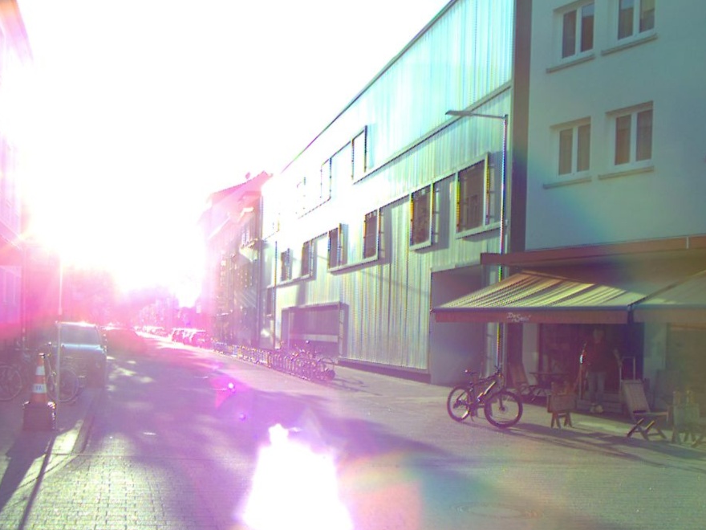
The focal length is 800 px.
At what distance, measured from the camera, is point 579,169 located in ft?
69.2

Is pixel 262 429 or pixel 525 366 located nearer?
pixel 262 429

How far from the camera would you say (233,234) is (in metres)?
75.8

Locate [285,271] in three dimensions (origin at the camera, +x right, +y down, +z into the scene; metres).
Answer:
(-4.52, 0.42, 52.42)

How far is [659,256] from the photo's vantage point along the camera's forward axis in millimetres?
18916

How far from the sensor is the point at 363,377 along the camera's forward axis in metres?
28.4

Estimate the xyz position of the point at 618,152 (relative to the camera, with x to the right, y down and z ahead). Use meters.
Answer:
(5.99, -2.46, 20.40)

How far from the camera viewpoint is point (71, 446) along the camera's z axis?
9.56m

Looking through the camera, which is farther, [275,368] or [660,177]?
[275,368]

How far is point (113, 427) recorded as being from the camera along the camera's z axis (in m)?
11.9

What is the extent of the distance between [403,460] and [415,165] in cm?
1996

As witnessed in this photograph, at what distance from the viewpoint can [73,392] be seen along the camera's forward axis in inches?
582

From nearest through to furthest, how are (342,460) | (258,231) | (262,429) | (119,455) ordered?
(119,455) → (342,460) → (262,429) → (258,231)

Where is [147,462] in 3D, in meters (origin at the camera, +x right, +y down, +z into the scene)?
(-2.34, 2.18, 8.77)

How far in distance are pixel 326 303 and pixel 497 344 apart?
753 inches

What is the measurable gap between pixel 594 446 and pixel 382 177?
840 inches

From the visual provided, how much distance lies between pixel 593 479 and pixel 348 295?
27.4m

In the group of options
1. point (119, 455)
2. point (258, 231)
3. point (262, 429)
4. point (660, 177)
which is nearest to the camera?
point (119, 455)

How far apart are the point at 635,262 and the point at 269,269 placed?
3874 cm

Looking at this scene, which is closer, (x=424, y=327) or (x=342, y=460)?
(x=342, y=460)

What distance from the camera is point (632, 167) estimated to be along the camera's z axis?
64.8 ft

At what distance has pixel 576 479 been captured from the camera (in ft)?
31.1

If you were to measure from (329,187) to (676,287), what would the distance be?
2596 cm
